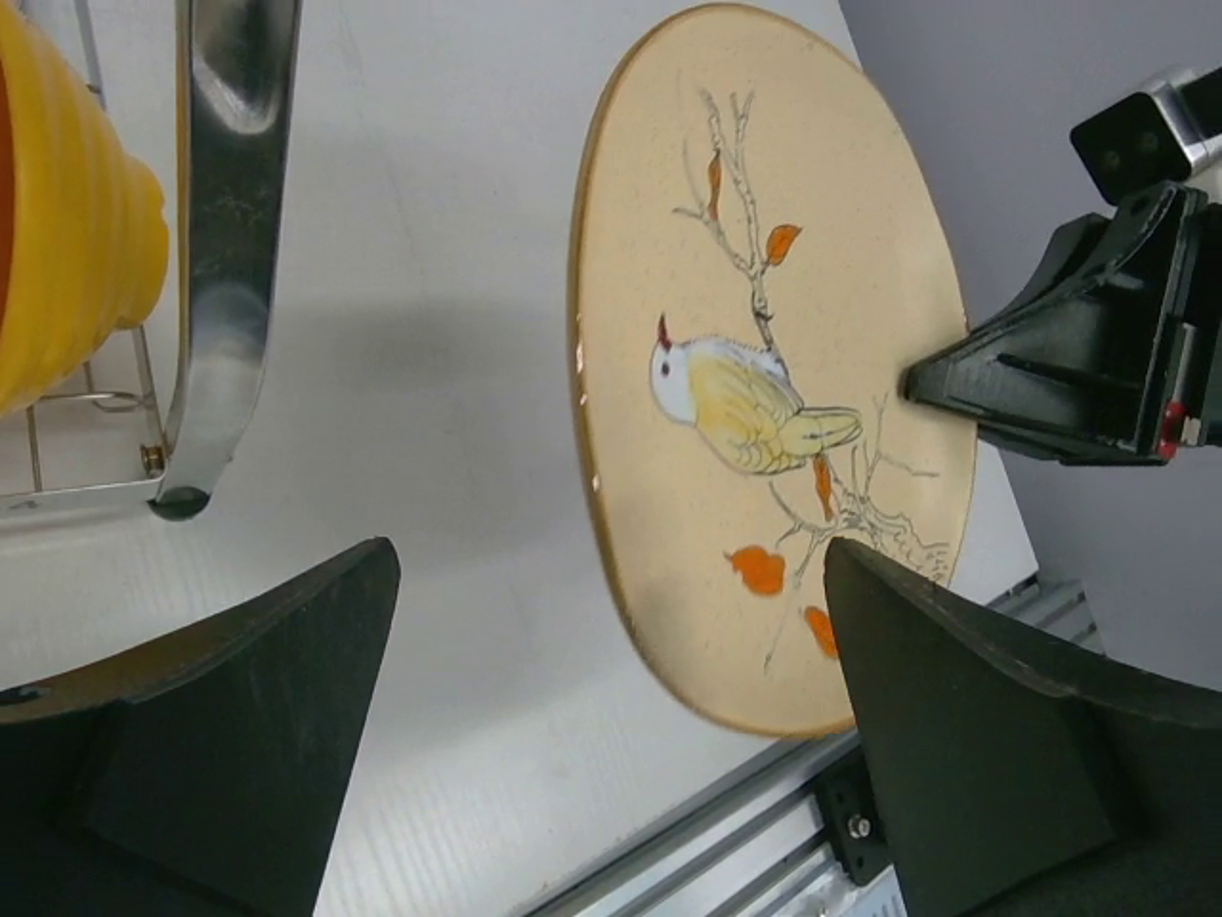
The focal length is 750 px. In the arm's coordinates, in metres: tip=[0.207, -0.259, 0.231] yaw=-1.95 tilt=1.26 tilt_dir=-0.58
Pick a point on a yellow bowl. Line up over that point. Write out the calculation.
Yellow bowl: pixel (83, 224)
Spot straight below the gripper: (601, 558)
Error right in the image ≈ -0.108 m
Error up in the image ≈ 0.089 m
Image right, in the arm's axes = (cos(yaw), sin(yaw)) = (cos(-1.95), sin(-1.95)) = (-0.370, -0.929)
Image up, in the arm's axes = (-sin(yaw), cos(yaw)) = (0.929, -0.370)
Move = error right × image right + error up × image up = -0.108 × (-0.370, -0.929) + 0.089 × (0.929, -0.370) = (0.123, 0.067) m
Goal = tip + move = (0.207, -0.259) + (0.123, 0.067) = (0.330, -0.192) m
Length of the move = √(0.123² + 0.067²) = 0.140 m
Already lined up (within 0.02 m)? 0.140 ≥ 0.02, so no
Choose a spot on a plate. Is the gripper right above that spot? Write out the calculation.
Plate: pixel (760, 268)
Spot straight below the gripper: (601, 558)
Error right in the image ≈ 0.055 m
Error up in the image ≈ 0.090 m
Image right, in the arm's axes = (cos(yaw), sin(yaw)) = (cos(-1.95), sin(-1.95)) = (-0.370, -0.929)
Image up, in the arm's axes = (-sin(yaw), cos(yaw)) = (0.929, -0.370)
Move = error right × image right + error up × image up = 0.055 × (-0.370, -0.929) + 0.090 × (0.929, -0.370) = (0.063, -0.084) m
Goal = tip + move = (0.207, -0.259) + (0.063, -0.084) = (0.270, -0.343) m
Length of the move = √(0.063² + (-0.084)²) = 0.105 m
Lined up (within 0.02 m)? 0.105 ≥ 0.02, so no
